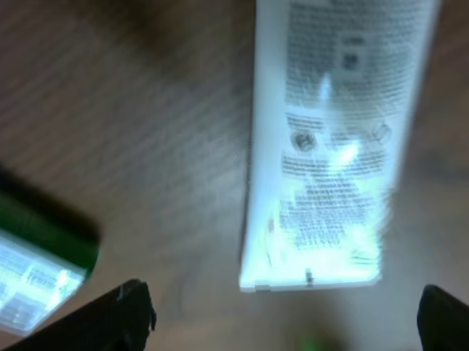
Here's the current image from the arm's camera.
Input: Do I correct left or right to get aligned with the green-white packet @ (1, 256)?
Output: left
Input: How far forward of the tool tip is the green-white packet @ (1, 256), along the tool axis? A rough figure will do.
Output: 40 millimetres
